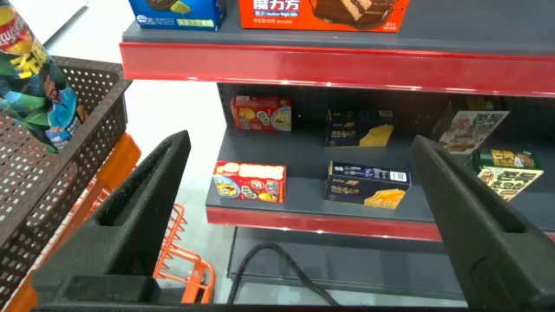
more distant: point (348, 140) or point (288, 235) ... point (288, 235)
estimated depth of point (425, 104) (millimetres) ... 700
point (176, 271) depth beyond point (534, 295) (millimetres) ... 912
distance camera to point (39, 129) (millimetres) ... 335
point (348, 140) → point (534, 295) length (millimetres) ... 676
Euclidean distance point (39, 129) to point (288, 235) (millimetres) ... 809
